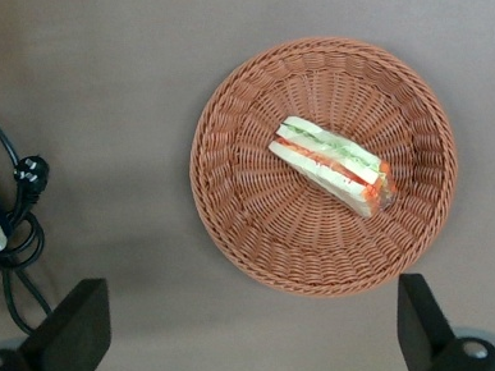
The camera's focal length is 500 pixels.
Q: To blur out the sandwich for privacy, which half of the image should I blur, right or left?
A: Right.
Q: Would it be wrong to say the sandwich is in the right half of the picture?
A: No.
